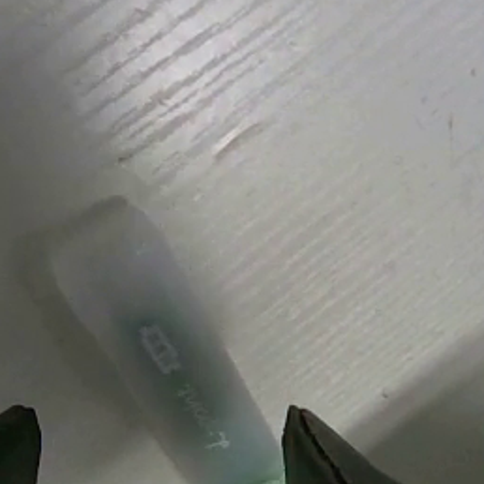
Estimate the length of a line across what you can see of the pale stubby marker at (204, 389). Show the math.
True size: about 2.4 cm
Endpoints: (149, 424), (235, 370)
Size in pixels = sqrt((235 - 149)^2 + (424 - 370)^2) = 102 px
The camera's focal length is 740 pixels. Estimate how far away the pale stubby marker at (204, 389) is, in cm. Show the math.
Depth = focal length * true size / size in pixels = 740 * 2.4 / 102 = 17.4 cm
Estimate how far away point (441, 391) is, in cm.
20.1
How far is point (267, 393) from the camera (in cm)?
18.4
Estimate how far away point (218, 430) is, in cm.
16.9
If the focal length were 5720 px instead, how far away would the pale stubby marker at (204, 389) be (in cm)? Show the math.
Depth = focal length * true size / size in pixels = 5720 * 2.4 / 102 = 134.6 cm
